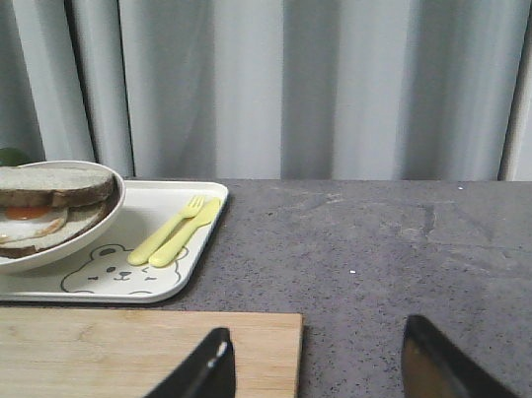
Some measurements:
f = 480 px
Query: Considering the tray located at x=95, y=275 and the wooden cutting board located at x=77, y=364, which is farther from the gripper's fingertip position?
Result: the tray
Query: Can you tell me whether the pale yellow fork located at x=139, y=256 is within 60 cm of the gripper's fingertips in a straight line?
Result: yes
